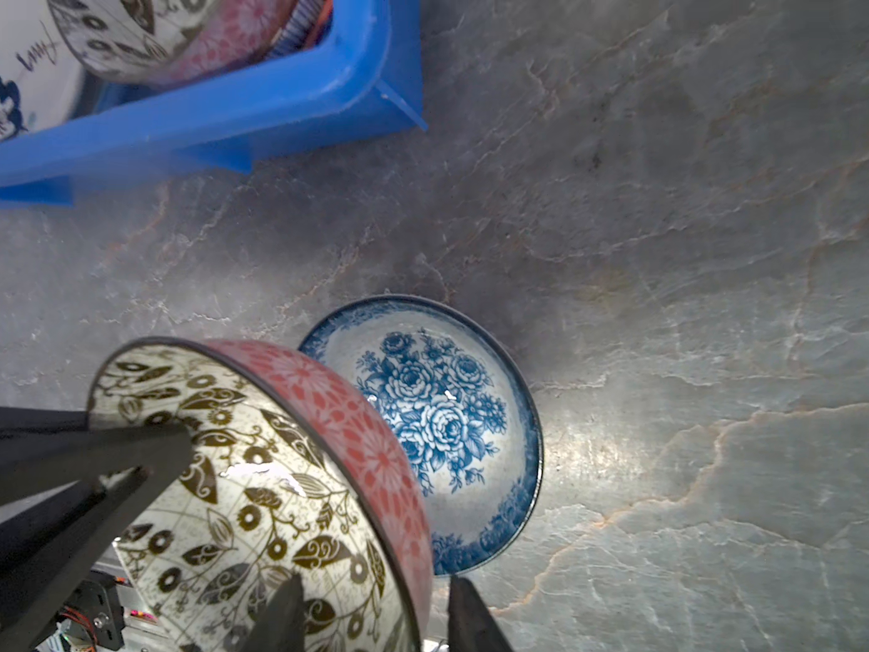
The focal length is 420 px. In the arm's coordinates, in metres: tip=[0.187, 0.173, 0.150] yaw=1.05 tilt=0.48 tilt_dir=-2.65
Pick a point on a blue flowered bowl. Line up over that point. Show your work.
Blue flowered bowl: at (425, 363)
Going straight down, the gripper lands at: (474, 416)
Error right in the picture ≈ -0.026 m
Error up in the picture ≈ 0.022 m
Picture right, in the arm's axes = (cos(yaw), sin(yaw)) = (cos(1.05), sin(1.05)) = (0.498, 0.867)
Picture up, in the arm's axes = (-sin(yaw), cos(yaw)) = (-0.867, 0.498)
Move = error right * picture right + error up * picture up = -0.026 * (0.498, 0.867) + 0.022 * (-0.867, 0.498) = (-0.032, -0.012) m
New position = tip + move = (0.187, 0.173) + (-0.032, -0.012) = (0.155, 0.161) m
Length of the move = sqrt((-0.032)^2 + (-0.012)^2) = 0.034 m
Lined up to begin with (within 0.02 m)? 0.034 >= 0.02, so no
